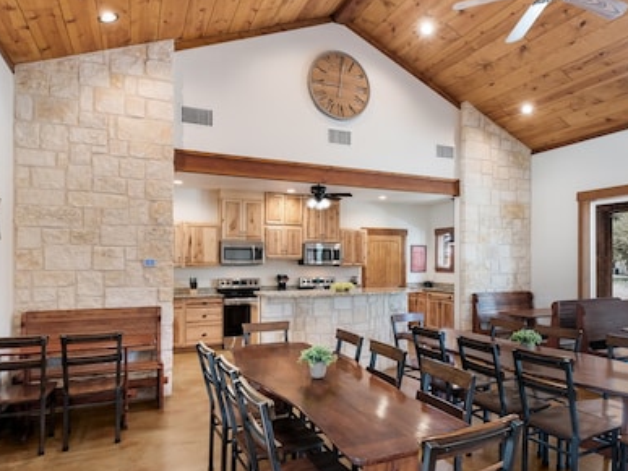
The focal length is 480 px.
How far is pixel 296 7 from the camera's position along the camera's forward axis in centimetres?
557

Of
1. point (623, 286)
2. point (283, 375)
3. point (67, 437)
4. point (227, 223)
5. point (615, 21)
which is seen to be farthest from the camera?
point (227, 223)

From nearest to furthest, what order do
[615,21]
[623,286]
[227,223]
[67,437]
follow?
[67,437] → [615,21] → [623,286] → [227,223]

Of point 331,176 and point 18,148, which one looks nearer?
point 18,148

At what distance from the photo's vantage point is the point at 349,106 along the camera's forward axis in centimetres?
636

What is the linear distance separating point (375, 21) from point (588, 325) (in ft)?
14.5

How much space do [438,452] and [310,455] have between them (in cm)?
116

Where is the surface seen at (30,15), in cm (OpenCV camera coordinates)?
(-204, -159, 386)

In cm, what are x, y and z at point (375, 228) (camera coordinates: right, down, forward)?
(118, -12, 895)

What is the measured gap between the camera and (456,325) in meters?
6.72

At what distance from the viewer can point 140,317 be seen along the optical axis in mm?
4846

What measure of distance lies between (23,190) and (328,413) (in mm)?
3789

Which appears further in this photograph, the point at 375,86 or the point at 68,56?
the point at 375,86

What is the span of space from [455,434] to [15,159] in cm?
461

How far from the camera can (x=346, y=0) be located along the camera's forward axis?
5888 mm

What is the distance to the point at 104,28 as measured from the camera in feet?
14.6

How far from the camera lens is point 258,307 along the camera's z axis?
674 centimetres

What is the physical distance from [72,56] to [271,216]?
3.59 metres

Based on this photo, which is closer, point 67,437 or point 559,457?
point 559,457

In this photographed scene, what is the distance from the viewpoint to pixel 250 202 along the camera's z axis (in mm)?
7616

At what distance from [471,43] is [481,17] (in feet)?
1.59

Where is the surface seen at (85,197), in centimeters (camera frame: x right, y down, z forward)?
(-212, -34, 482)

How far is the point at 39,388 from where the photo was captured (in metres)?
3.82
